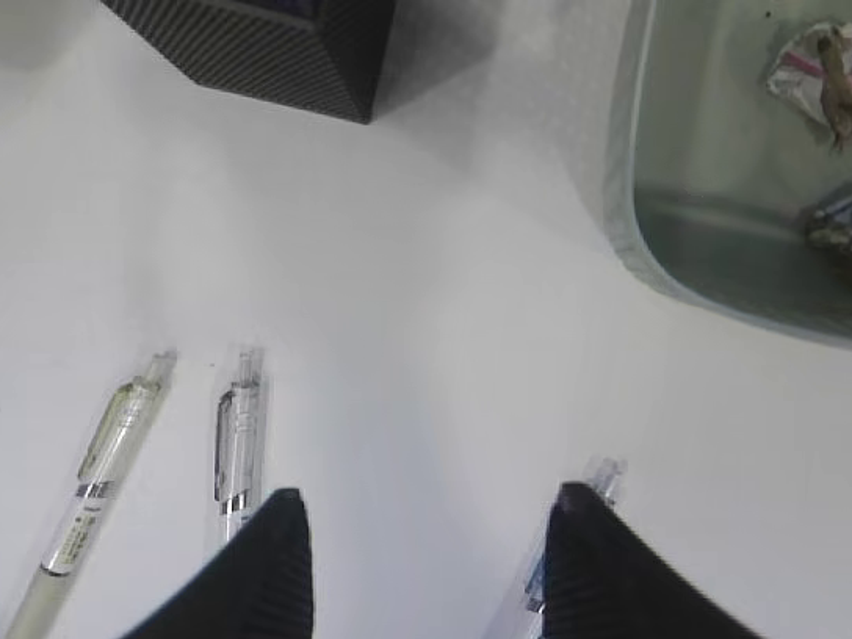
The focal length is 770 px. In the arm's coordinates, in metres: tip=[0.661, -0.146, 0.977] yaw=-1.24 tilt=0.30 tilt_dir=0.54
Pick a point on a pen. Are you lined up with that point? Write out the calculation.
Pen: pixel (237, 422)
Going straight down, the gripper lands at: (443, 346)
Offset right in the picture: about -0.081 m
Offset up in the picture: about -0.028 m
Picture right, in the arm's axes = (cos(yaw), sin(yaw)) = (cos(-1.24), sin(-1.24)) = (0.325, -0.946)
Picture up, in the arm's axes = (-sin(yaw), cos(yaw)) = (0.946, 0.325)
Move = offset right * picture right + offset up * picture up = -0.081 * (0.325, -0.946) + (-0.028) * (0.946, 0.325) = (-0.053, 0.068) m
Target = tip + move = (0.661, -0.146) + (-0.053, 0.068) = (0.608, -0.078) m
Distance to move = sqrt((-0.053)^2 + 0.068^2) = 0.086 m
Lined up (within 0.02 m)? 0.086 >= 0.02, so no
